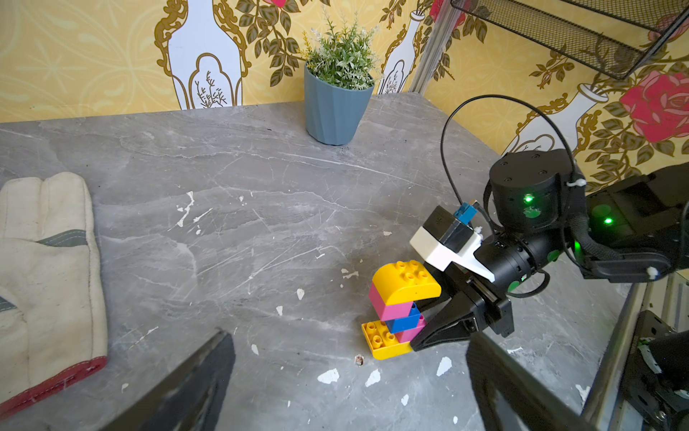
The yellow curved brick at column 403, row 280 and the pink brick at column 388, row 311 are 30 millimetres apart.
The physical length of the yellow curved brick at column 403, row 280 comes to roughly 51 millimetres.
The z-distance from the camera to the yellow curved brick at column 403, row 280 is 210 millimetres.
